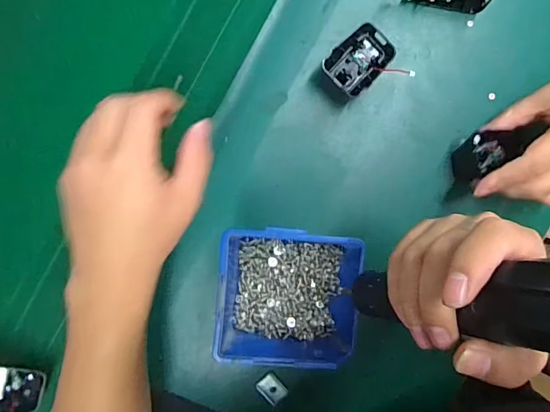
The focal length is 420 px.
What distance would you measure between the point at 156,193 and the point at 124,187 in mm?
20

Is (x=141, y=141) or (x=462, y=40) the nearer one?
(x=141, y=141)

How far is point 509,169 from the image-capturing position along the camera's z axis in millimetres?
331

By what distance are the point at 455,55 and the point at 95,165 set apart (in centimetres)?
33.8

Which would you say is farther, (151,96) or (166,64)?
(166,64)

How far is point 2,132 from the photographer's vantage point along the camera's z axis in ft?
1.85

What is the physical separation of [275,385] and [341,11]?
0.37 meters

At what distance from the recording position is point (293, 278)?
1.275 ft

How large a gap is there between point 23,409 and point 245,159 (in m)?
0.30

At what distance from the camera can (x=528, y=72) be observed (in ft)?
1.32

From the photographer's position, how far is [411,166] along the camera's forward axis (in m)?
0.40

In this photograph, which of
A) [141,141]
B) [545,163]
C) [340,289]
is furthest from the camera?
[340,289]

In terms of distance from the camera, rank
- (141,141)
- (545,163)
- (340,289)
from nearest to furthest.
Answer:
(141,141)
(545,163)
(340,289)

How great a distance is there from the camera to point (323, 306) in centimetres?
39.1

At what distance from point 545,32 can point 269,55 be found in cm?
27.8

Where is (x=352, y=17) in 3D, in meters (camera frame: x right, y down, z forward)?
(0.074, -0.180, 0.395)

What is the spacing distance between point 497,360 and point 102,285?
0.23 metres

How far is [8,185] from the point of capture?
0.61 m

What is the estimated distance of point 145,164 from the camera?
27.5 cm

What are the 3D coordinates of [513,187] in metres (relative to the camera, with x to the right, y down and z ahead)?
(0.202, -0.016, 0.340)

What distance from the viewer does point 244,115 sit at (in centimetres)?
39.4

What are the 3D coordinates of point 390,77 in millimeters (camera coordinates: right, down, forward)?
(112, -124, 397)
